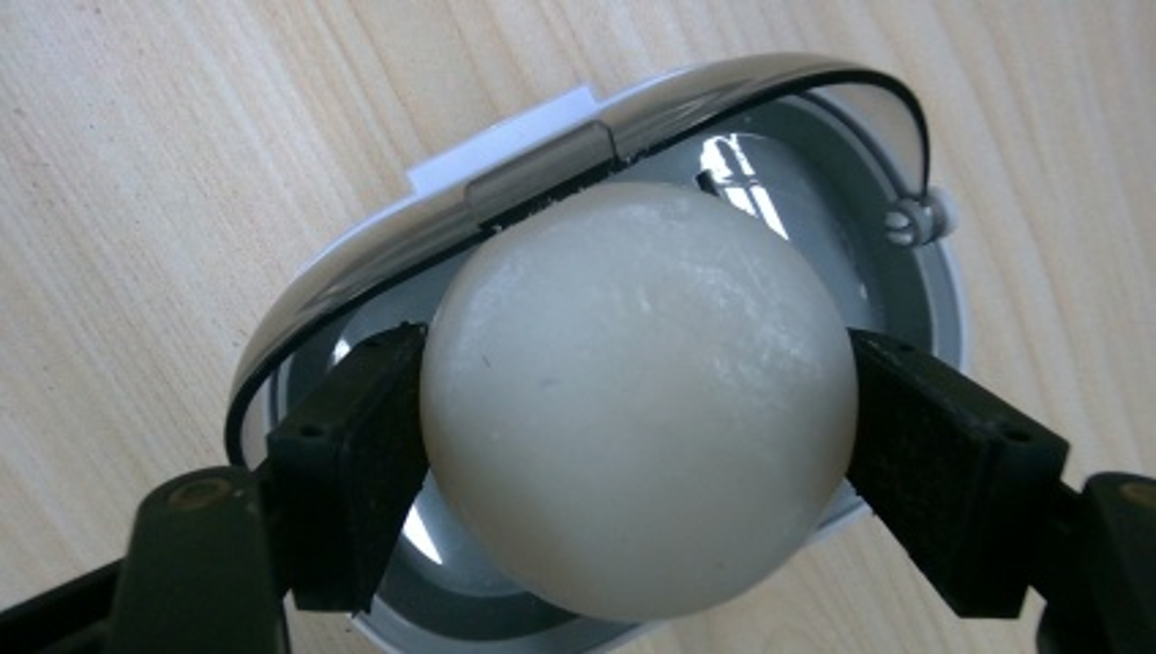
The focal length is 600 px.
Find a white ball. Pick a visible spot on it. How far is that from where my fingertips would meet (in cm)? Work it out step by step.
Where the fingertips would meet: at (623, 361), depth ≈ 11.2 cm
White ball: at (636, 396), depth ≈ 7.7 cm
Ahead = object depth − fingertip depth = 7.7 − 11.2 = -3.5 cm
Right of the fingertips ≈ -0.1 cm
Down from the fingertips ≈ 0.3 cm
Straight-line distance = √(ahead² + right² + down²) = √((-3.5)² + (-0.1)² + 0.3²) = 3.5 cm
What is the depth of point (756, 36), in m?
0.144
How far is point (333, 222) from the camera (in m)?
0.139
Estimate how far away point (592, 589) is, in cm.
8.2
